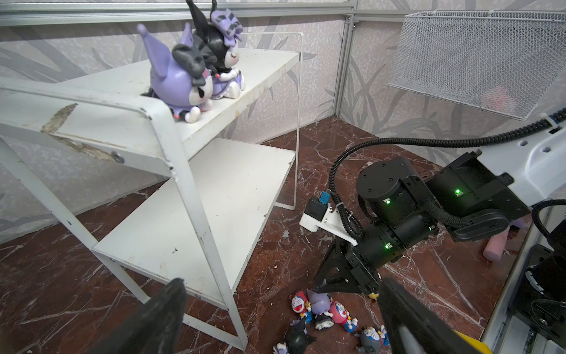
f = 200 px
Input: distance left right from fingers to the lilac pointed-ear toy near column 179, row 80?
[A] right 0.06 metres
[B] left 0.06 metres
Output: B
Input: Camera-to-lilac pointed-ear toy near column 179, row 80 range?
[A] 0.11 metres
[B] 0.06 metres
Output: A
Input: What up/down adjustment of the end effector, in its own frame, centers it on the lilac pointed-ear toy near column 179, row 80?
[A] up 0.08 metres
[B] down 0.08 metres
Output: A
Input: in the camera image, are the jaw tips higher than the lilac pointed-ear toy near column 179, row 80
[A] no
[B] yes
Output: A
